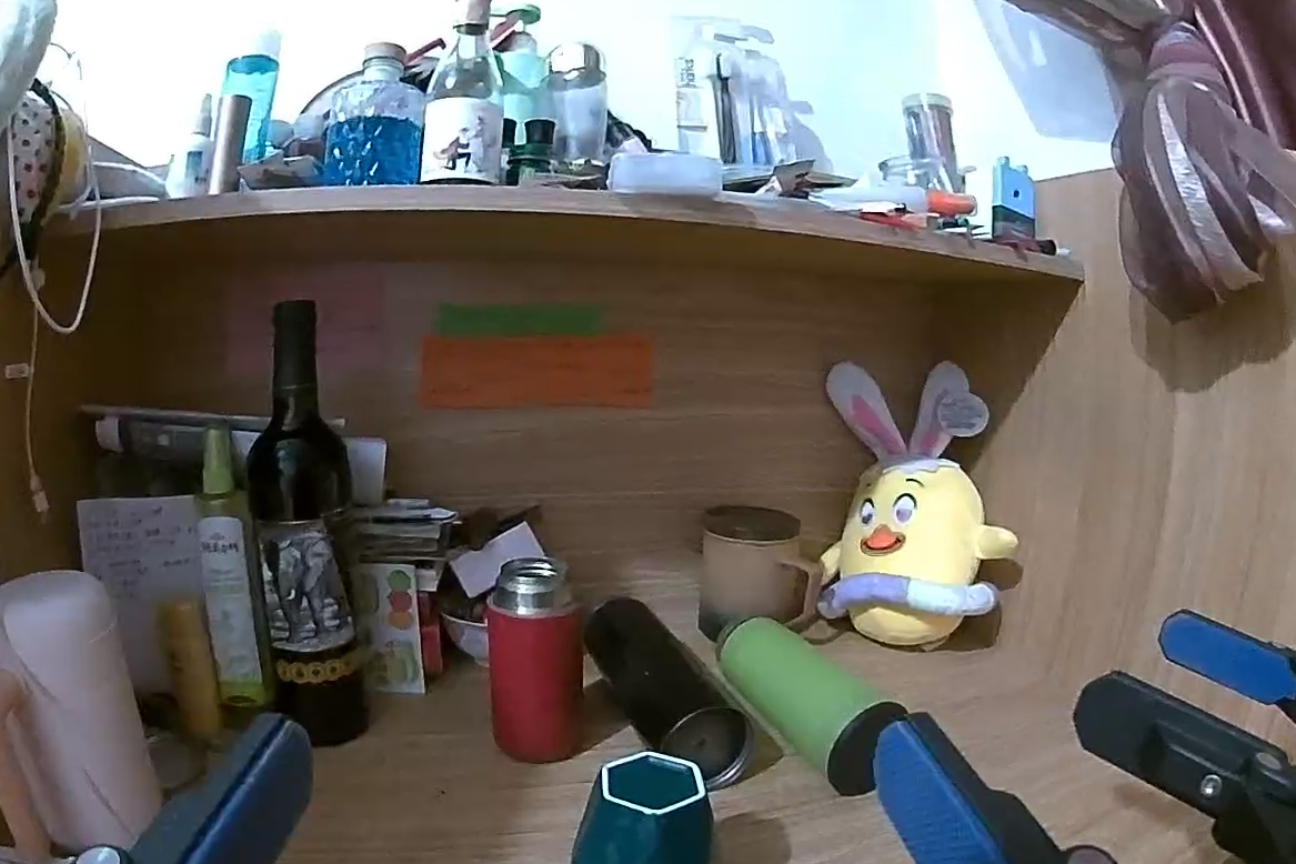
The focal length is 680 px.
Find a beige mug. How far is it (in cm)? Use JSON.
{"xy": [752, 570], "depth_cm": 58.2}
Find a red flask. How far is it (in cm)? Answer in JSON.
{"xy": [535, 661], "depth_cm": 41.0}
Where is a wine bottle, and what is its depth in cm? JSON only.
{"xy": [302, 542], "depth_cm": 39.4}
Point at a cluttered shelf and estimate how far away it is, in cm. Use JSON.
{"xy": [574, 214], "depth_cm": 36.6}
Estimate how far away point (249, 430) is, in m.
0.42
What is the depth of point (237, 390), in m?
0.54
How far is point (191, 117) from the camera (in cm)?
35.4
